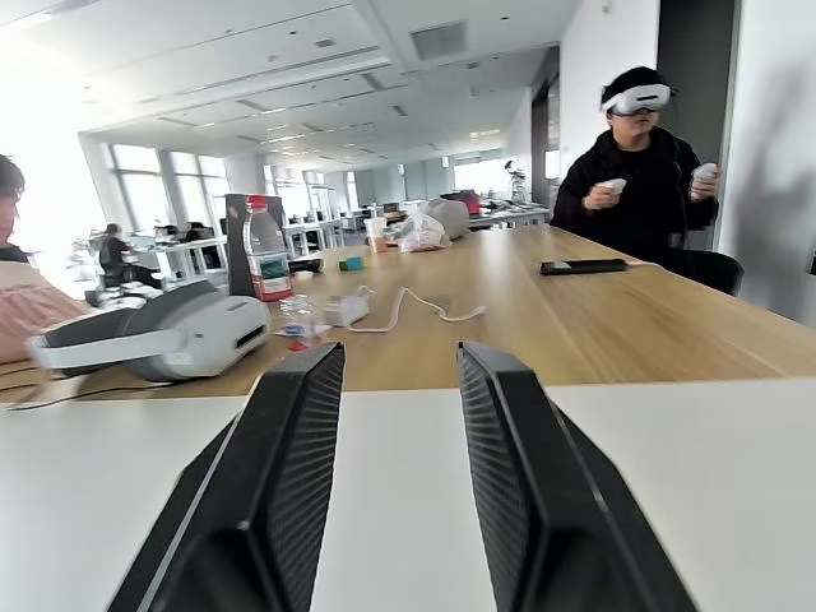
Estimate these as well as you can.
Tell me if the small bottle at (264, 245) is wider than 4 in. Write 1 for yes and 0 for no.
0
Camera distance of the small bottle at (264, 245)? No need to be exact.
Approx. 27 in
